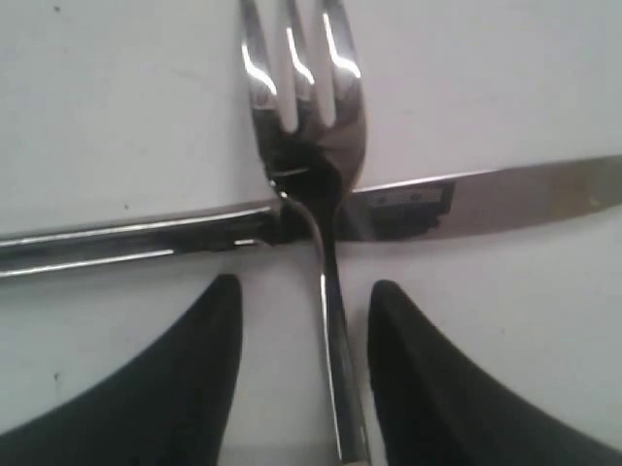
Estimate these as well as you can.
Compute the left/right, up/down and forward/back components of the move to the knife at (466, 198), in the hand frame. Answer: right by 3.9 cm, up by 3.4 cm and forward by 0.9 cm
How far do the fingertips need to slide left or right to match up with the fork at (302, 147)? Answer: left by 0.1 cm
Guess how far the fork at (302, 147) is from the lens. Answer: 10.9 cm
